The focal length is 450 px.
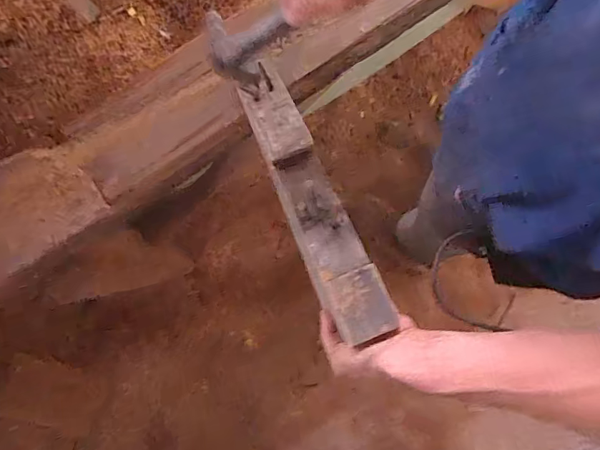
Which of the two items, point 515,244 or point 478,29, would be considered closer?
point 515,244

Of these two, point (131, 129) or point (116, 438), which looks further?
point (116, 438)

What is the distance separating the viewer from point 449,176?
0.481m

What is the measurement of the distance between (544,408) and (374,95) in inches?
40.68

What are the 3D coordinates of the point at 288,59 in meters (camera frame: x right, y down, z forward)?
(-0.015, -0.218, 0.586)

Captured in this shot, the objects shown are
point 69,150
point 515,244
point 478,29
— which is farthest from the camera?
point 478,29

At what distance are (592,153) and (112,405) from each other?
126.0 cm

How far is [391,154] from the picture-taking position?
1332mm

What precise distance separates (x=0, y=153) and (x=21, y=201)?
40.2cm

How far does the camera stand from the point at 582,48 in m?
0.298

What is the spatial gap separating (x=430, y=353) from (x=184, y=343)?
978 mm

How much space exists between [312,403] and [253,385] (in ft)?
0.543

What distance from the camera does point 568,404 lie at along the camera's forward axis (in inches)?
13.40

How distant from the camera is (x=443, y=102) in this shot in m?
1.301

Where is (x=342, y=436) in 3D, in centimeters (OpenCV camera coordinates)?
(11.3, 54.6, 120.3)

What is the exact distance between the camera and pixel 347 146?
1.299m

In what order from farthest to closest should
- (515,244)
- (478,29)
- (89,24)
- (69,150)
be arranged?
1. (478,29)
2. (89,24)
3. (69,150)
4. (515,244)

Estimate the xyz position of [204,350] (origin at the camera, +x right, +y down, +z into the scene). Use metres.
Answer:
(-0.259, 0.341, 1.269)

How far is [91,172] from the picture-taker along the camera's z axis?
0.597 meters

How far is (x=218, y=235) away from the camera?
119.1 centimetres

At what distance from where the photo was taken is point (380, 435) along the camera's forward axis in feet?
3.936

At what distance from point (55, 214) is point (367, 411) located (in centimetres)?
95.4
